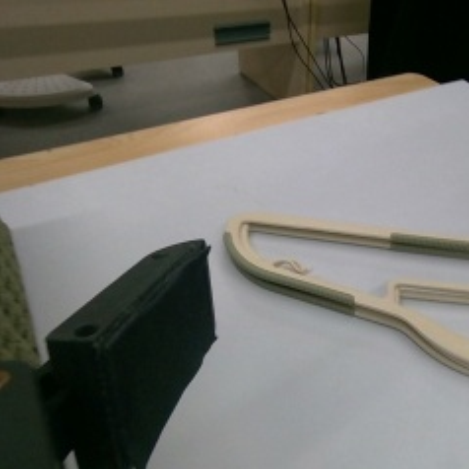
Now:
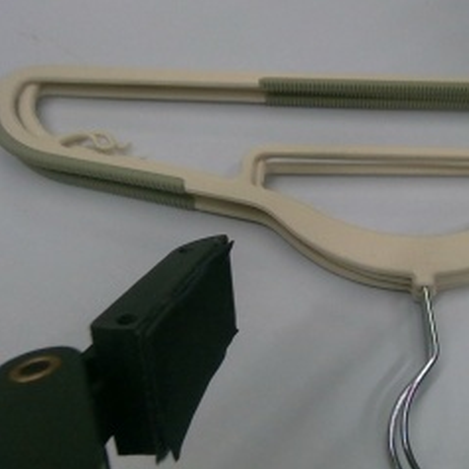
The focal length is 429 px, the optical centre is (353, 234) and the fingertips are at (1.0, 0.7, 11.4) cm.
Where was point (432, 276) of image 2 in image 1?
out of view
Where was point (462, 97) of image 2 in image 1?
out of view
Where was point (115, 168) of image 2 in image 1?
[309, 284]
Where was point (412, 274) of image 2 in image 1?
out of view
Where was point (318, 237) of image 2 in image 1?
[439, 340]
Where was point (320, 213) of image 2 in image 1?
[438, 325]
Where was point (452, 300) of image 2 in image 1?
out of view
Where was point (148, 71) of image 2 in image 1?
[318, 222]
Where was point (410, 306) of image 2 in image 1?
out of view
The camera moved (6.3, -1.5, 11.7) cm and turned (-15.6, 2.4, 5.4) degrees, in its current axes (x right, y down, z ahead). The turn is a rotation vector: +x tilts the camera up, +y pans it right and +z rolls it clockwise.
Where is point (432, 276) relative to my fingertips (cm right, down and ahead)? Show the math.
Same point in image 1: out of view, so can't triangulate
Estimated depth ≈ 17.8 cm
Right of the camera = (x - centre x) × depth / focal length = (432 - 353) × 17.8 / 429 = 3.3 cm
Down from the camera = (y - centre y) × depth / focal length = (276 - 234) × 17.8 / 429 = 1.7 cm
From the fingertips = (right, down, depth) - fingertips = (3.3, 1.7, 17.8) - (1.0, 0.7, 11.4) = (2.3, 1.0, 6.4) cm
Would closing now pinch that exact spot? no
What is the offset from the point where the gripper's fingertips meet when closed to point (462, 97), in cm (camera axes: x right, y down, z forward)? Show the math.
Same point in image 1: out of view, so can't triangulate
Estimated depth ≈ 24.5 cm
Right of the camera = (x - centre x) × depth / focal length = (462 - 353) × 24.5 / 429 = 6.2 cm
Down from the camera = (y - centre y) × depth / focal length = (97 - 234) × 24.5 / 429 = -7.8 cm
From the fingertips = (right, down, depth) - fingertips = (6.2, -7.8, 24.5) - (1.0, 0.7, 11.4) = (5.2, -8.5, 13.1) cm
Would closing now pinch that exact spot? no
